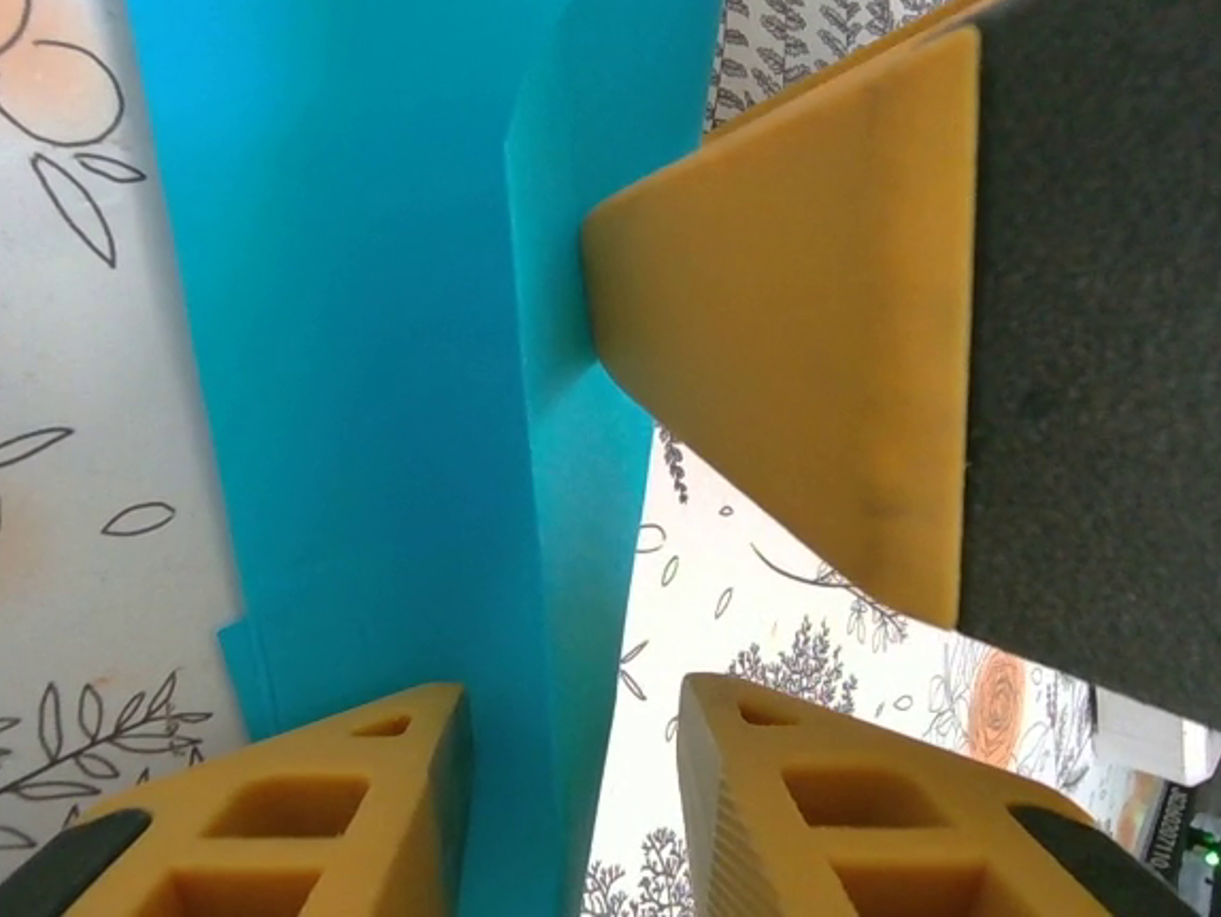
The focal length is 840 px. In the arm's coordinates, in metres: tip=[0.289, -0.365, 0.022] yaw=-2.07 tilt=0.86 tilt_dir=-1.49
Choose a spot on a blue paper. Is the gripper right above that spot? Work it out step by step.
Blue paper: pixel (375, 88)
Going straight down, the gripper lands at: (573, 718)
Offset right in the picture ≈ -0.023 m
Offset up in the picture ≈ 0.065 m
Picture right, in the arm's axes = (cos(yaw), sin(yaw)) = (cos(-2.07), sin(-2.07)) = (-0.479, -0.878)
Picture up, in the arm's axes = (-sin(yaw), cos(yaw)) = (0.878, -0.479)
Move = offset right × picture right + offset up × picture up = -0.023 × (-0.479, -0.878) + 0.065 × (0.878, -0.479) = (0.068, -0.011) m
Target = tip + move = (0.289, -0.365) + (0.068, -0.011) = (0.357, -0.376) m
Distance to move = √(0.068² + (-0.011)²) = 0.069 m
Lined up (within 0.02 m)? 0.069 ≥ 0.02, so no
